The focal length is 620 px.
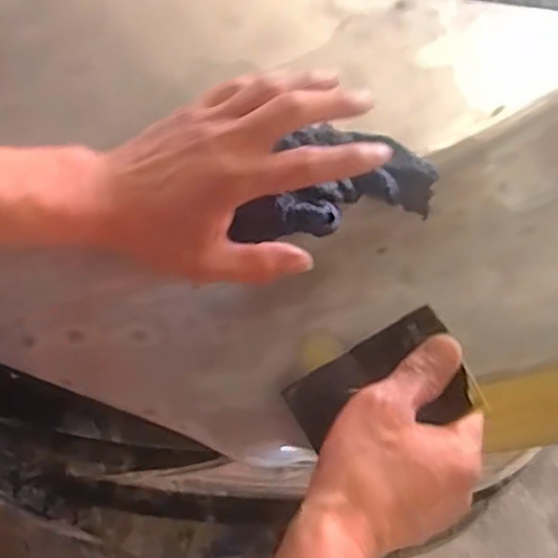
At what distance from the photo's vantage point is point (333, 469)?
37.3 centimetres

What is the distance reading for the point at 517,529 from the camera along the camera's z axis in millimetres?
1523

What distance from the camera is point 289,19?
0.48 meters

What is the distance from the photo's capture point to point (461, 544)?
4.865 feet

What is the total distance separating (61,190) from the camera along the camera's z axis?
0.35m

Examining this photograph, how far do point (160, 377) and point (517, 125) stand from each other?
12.77 inches

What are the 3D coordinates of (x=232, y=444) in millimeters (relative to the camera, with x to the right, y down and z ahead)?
(-36, 115, 459)

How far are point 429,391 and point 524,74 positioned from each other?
0.875 ft

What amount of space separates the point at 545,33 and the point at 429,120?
0.13 meters

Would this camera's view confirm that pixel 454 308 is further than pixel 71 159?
Yes

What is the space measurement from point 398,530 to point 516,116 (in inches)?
12.10

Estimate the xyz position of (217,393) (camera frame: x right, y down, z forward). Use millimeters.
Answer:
(-46, 79, 450)

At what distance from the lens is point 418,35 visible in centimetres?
50.4

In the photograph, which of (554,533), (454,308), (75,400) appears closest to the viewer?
(454,308)

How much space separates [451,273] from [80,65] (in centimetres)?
31.5

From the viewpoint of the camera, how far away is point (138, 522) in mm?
751

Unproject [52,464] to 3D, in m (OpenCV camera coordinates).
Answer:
(-0.261, 0.213, 0.707)

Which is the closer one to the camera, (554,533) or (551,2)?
(551,2)

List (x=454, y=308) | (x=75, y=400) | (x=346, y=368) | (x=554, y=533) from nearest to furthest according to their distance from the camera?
1. (x=346, y=368)
2. (x=454, y=308)
3. (x=75, y=400)
4. (x=554, y=533)

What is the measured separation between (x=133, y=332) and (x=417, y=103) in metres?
0.27

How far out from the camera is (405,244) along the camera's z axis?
1.564 ft

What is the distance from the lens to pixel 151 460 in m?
0.67

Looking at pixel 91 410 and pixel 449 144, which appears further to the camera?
pixel 91 410
